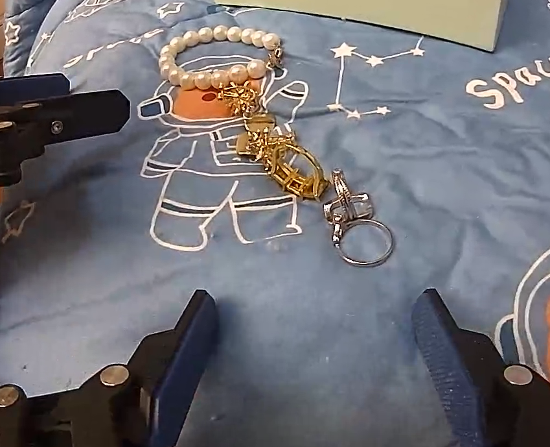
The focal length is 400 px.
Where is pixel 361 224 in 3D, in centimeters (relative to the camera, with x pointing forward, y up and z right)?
(13.4, -0.1, 2.9)

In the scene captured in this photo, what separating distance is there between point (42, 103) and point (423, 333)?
15.2cm

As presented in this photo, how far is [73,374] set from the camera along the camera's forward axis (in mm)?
115

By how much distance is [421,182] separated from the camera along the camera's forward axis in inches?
5.47

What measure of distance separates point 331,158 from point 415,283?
0.06 metres

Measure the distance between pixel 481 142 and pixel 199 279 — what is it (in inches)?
4.74

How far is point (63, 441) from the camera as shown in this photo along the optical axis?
0.212 feet

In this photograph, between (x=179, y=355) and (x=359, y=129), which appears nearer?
(x=179, y=355)

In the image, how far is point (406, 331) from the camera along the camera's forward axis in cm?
11.1

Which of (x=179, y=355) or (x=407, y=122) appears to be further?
(x=407, y=122)

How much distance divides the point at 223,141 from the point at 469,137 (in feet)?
0.34

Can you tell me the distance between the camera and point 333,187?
0.473 ft

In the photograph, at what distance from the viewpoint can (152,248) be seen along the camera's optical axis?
13.7 centimetres

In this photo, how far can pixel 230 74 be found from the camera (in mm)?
186

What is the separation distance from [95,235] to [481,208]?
0.474 feet

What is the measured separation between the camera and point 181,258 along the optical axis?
13.4cm

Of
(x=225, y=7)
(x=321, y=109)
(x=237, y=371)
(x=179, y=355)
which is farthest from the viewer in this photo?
(x=225, y=7)

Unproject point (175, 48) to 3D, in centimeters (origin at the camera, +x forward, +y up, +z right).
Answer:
(21.4, 10.1, -6.1)

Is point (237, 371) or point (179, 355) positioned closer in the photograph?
point (179, 355)

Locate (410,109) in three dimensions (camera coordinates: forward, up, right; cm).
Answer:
(16.0, 4.9, 5.8)

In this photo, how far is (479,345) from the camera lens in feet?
0.27

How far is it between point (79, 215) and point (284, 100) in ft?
0.34

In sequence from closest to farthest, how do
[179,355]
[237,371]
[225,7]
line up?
[179,355] → [237,371] → [225,7]
